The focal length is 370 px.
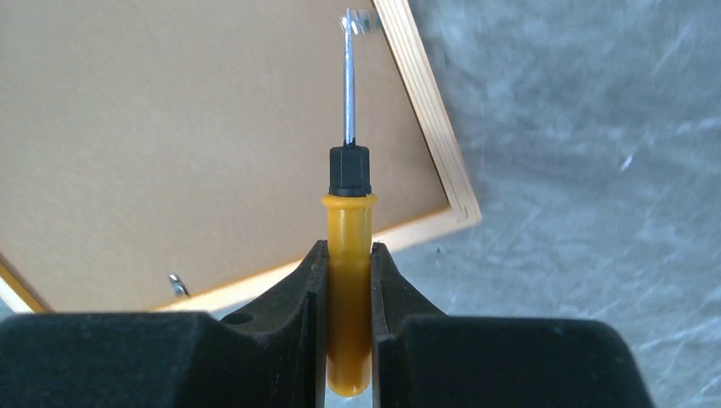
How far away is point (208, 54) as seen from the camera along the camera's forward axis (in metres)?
0.191

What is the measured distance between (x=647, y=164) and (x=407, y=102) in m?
0.145

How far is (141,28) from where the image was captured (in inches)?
7.42

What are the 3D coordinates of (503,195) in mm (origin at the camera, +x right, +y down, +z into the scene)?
(83, -4, 223)

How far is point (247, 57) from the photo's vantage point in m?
0.190

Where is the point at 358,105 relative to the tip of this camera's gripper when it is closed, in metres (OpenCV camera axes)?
(0.001, -0.070, 0.048)

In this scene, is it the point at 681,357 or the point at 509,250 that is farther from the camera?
the point at 681,357

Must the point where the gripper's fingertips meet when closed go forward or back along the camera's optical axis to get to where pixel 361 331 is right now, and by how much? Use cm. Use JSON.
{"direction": "back", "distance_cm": 2.8}

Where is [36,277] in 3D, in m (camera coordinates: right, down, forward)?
(-0.238, 0.054, 0.262)

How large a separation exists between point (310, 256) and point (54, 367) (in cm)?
9.3

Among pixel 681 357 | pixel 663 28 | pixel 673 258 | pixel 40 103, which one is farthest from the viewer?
pixel 681 357

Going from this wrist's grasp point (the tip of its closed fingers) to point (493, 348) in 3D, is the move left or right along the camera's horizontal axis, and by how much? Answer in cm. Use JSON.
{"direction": "right", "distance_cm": 1.7}

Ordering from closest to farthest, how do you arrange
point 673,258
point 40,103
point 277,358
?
point 277,358 → point 40,103 → point 673,258

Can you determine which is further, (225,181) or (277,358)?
(225,181)

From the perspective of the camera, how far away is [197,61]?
19.3cm

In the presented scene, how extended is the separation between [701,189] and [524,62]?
13.3 centimetres

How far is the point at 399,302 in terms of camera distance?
0.084 m

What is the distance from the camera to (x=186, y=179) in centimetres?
22.2

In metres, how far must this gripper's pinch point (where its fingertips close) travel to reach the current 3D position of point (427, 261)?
0.109

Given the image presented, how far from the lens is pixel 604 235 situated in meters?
0.230

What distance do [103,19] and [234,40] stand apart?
0.226 ft

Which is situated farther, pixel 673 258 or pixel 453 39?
pixel 673 258

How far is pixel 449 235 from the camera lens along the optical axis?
9.31 inches

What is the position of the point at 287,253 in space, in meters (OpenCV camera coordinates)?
(-0.051, 0.033, 0.239)

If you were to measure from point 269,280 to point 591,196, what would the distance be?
209 mm

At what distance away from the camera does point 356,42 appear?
18.4 cm

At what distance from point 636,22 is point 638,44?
0.035ft
